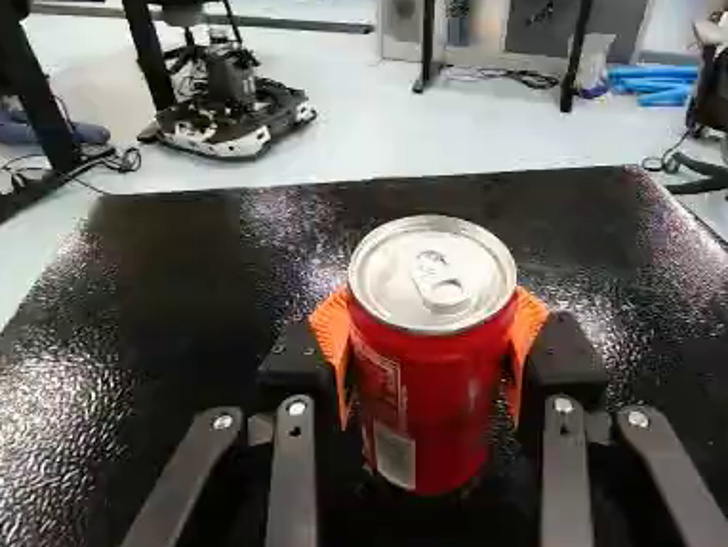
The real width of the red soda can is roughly 4.8cm.
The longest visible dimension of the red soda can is 11.0cm.
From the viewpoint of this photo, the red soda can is 13.5cm away.
